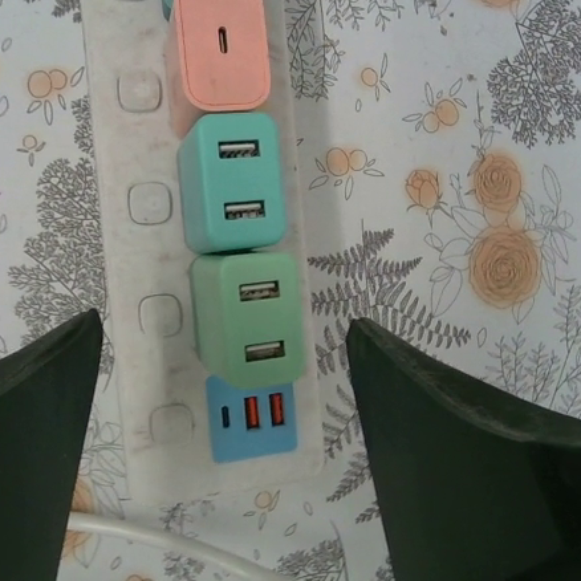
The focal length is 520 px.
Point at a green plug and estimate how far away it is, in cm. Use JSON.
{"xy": [250, 316], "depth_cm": 15.4}
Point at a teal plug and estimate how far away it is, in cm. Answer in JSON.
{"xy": [230, 183], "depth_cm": 15.3}
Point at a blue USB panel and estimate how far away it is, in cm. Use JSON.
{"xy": [251, 415], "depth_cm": 20.1}
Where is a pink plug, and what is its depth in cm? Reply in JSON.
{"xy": [224, 40], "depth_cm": 15.8}
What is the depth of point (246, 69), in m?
0.16
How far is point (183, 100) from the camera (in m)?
0.16
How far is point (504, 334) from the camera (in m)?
0.25
